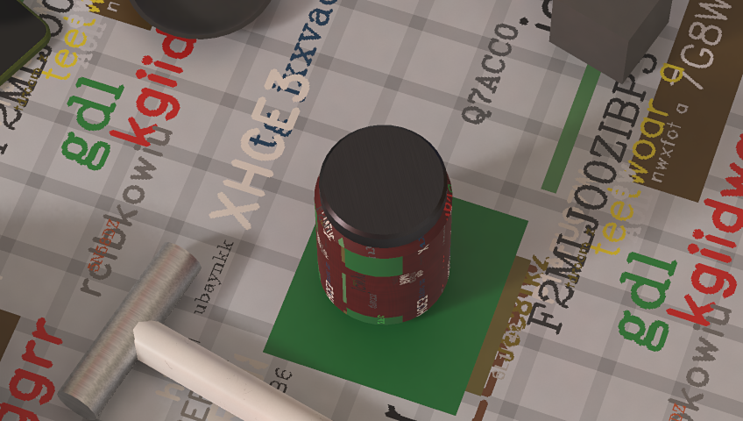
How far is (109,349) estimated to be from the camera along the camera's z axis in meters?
1.644

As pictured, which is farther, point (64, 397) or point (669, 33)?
point (669, 33)

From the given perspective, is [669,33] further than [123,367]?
Yes

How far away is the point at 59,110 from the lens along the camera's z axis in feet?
5.720

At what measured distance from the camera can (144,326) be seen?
1652 millimetres

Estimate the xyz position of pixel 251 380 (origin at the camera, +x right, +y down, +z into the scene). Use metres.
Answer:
(-0.068, 0.096, 1.638)

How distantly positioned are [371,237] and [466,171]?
16.0 centimetres

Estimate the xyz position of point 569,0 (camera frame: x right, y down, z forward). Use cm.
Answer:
(11.8, -12.5, 171.3)

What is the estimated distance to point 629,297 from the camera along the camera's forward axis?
1685mm

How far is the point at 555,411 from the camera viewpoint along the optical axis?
1.654 m

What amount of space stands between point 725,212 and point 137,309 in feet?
1.156

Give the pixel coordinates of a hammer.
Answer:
(169, 353)

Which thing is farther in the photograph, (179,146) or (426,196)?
(179,146)

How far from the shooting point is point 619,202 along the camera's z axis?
5.620 feet

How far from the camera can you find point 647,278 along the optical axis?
1.691 m

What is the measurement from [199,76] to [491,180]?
7.49 inches

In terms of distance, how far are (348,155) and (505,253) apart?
0.147 metres

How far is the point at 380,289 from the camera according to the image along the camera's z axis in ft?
5.345
